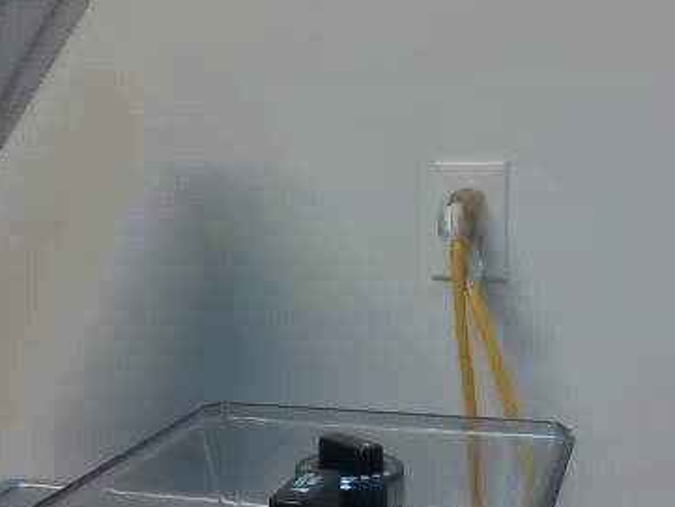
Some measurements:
range to point (603,373) ... 4 feet
range to point (270,195) ... 4 feet
range to point (496,165) ... 4 feet
range to point (307,191) ... 4 feet
